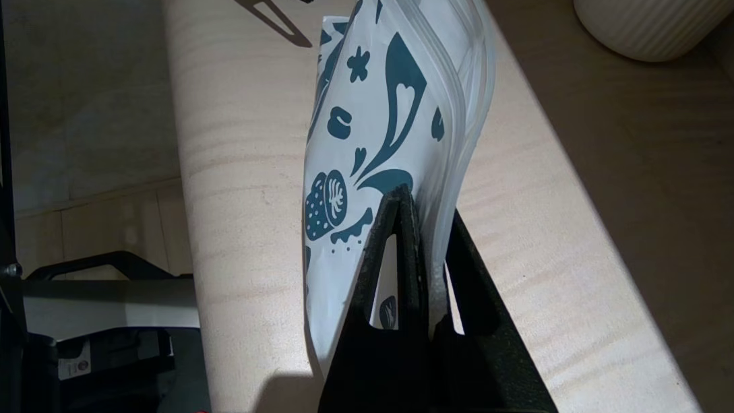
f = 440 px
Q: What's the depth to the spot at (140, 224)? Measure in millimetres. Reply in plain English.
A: The estimated depth of the spot at (140, 224) from the camera is 1004 millimetres.
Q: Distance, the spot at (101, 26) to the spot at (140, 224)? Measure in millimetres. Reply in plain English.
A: The distance from the spot at (101, 26) to the spot at (140, 224) is 637 millimetres.
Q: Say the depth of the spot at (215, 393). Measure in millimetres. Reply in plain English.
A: From where the picture was taken, the spot at (215, 393) is about 186 millimetres away.
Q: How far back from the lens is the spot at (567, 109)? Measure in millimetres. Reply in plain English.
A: Seen from the camera, the spot at (567, 109) lies at a depth of 262 millimetres.
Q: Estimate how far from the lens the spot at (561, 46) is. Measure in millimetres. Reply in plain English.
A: The z-distance from the camera to the spot at (561, 46) is 286 millimetres.
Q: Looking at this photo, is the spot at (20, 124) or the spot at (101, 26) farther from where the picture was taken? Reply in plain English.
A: Given the spot at (20, 124) and the spot at (101, 26), the farther one from the lens is the spot at (101, 26).
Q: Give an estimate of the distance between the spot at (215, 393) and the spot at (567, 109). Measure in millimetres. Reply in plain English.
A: The spot at (215, 393) and the spot at (567, 109) are 246 millimetres apart.
